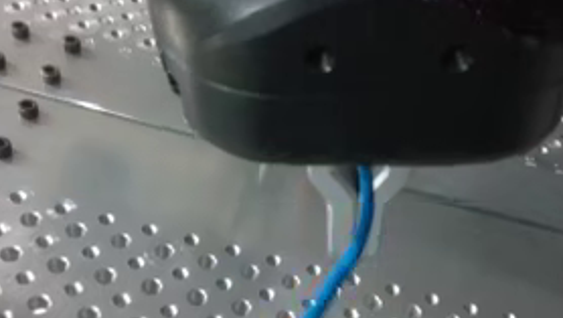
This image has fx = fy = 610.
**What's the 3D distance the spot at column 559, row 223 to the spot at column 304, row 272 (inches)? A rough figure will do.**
6 inches

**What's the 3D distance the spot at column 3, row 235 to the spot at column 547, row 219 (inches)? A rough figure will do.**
11 inches

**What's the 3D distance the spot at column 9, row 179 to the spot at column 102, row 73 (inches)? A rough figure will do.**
4 inches

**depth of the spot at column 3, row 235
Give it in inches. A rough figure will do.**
11 inches

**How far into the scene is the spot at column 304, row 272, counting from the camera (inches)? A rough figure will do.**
11 inches

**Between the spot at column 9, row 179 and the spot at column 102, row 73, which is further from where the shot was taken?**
The spot at column 102, row 73

